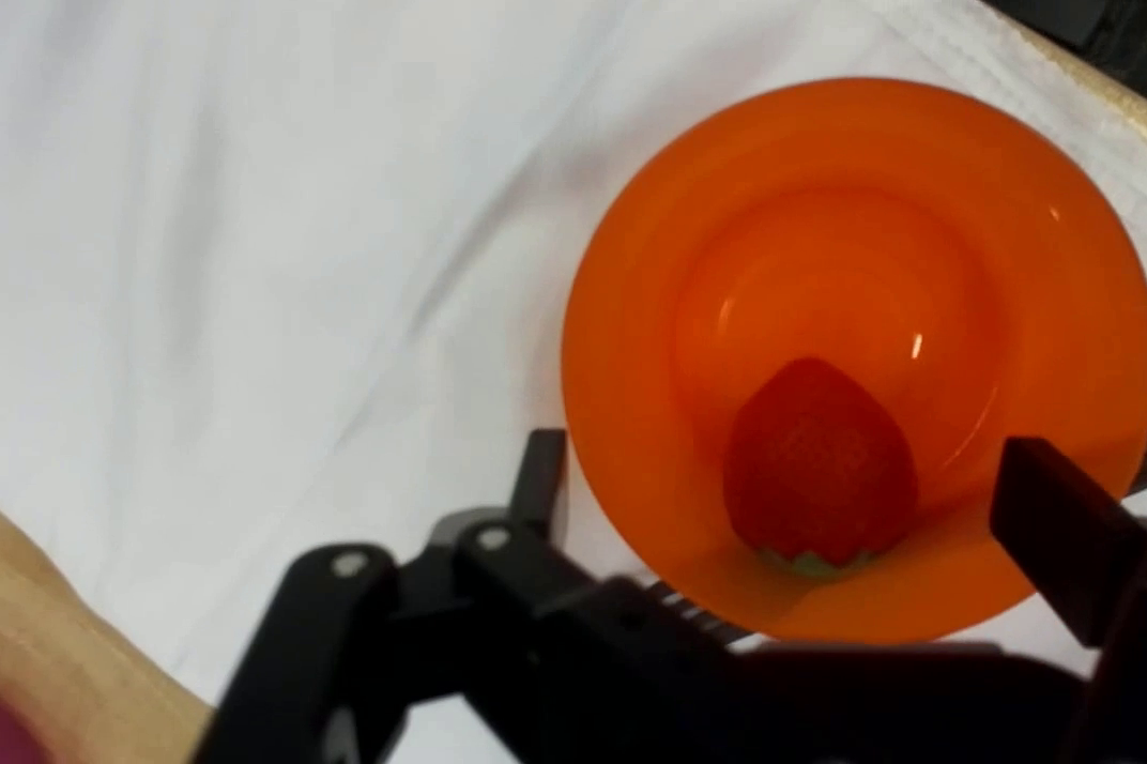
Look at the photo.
Sliding the white cloth seen at <292, 182> straight sideways out of the frame, which way is the shorter trip, right or left?
left
Suppose another picture is butted against this photo's left edge. Is the orange bowl seen at <862, 230> nearer that shared border than the opposite edge?
no
To push the orange bowl seen at <862, 230> off the farther of the photo's left and right edges, which side of it do I poke, right or left?
right
